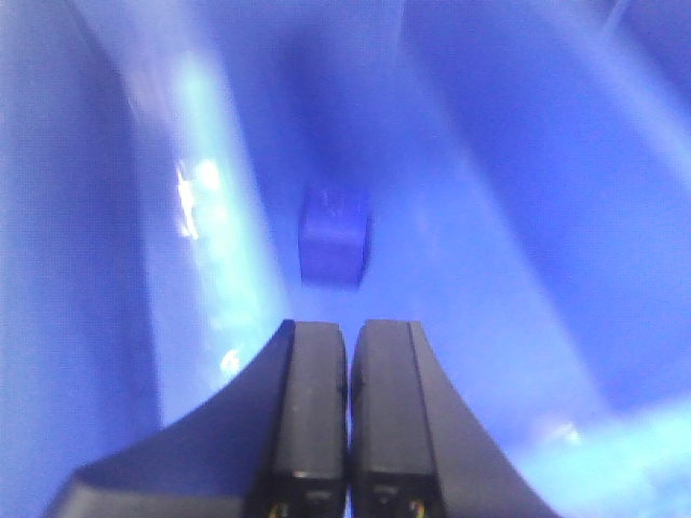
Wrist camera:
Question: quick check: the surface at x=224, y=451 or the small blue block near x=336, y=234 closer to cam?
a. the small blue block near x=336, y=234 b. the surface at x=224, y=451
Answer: b

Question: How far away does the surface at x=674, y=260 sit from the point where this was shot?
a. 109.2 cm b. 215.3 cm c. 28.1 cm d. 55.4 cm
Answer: c

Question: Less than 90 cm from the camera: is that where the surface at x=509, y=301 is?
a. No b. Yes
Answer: b

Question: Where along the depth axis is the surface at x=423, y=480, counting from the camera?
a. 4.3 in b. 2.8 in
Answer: b

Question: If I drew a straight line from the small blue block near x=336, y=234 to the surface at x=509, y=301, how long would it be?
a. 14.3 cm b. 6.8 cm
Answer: a

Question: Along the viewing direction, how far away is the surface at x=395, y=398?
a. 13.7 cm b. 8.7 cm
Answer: b

